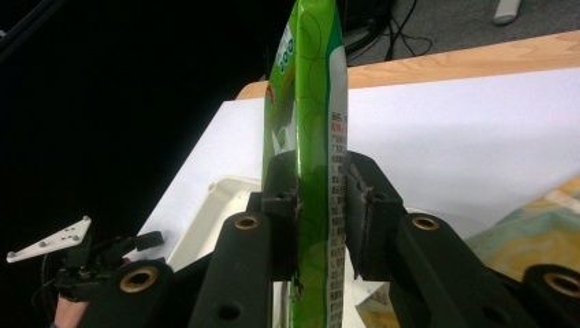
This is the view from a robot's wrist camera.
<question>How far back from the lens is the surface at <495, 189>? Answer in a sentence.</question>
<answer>Measured from the camera, the surface at <495, 189> is 26.5 cm away.</answer>
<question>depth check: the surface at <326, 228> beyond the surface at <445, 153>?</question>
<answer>No</answer>
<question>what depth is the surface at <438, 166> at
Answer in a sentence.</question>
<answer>From the viewpoint of this photo, the surface at <438, 166> is 30.6 cm away.</answer>
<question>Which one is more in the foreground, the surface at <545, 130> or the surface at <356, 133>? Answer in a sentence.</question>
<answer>Weighing the surface at <545, 130> against the surface at <356, 133> for camera distance, the nearer is the surface at <545, 130>.</answer>
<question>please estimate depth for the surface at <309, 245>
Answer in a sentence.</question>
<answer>The surface at <309, 245> lies at roughly 8.7 cm from the camera.</answer>
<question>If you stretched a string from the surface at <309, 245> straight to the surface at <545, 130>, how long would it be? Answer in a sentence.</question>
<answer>The 3D distance between the surface at <309, 245> and the surface at <545, 130> comes to 29.7 cm.</answer>
